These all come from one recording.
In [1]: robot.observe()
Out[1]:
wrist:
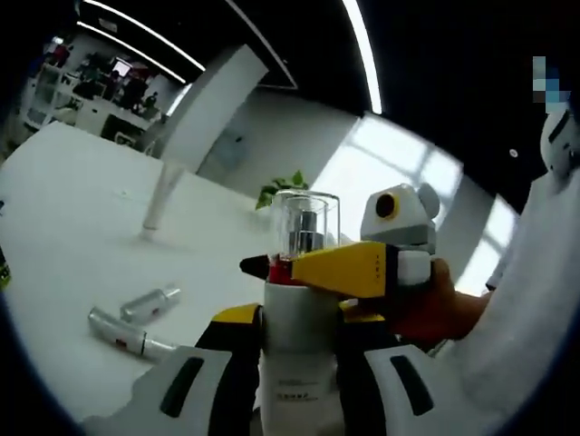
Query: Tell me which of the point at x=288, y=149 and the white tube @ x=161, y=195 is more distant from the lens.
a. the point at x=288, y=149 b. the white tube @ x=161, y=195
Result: a
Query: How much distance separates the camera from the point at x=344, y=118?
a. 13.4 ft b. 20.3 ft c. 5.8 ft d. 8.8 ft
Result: d
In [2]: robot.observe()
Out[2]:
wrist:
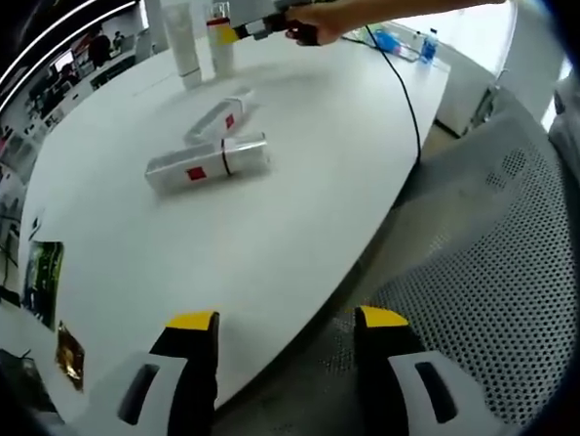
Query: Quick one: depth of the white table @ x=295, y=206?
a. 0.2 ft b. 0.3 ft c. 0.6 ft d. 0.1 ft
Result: c
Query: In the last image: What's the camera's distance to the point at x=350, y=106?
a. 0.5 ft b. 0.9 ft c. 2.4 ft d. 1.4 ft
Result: b
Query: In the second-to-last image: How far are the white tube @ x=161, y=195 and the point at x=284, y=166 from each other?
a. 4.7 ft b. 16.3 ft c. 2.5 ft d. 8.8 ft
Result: d
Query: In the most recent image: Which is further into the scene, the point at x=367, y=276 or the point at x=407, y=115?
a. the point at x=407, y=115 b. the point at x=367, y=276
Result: a
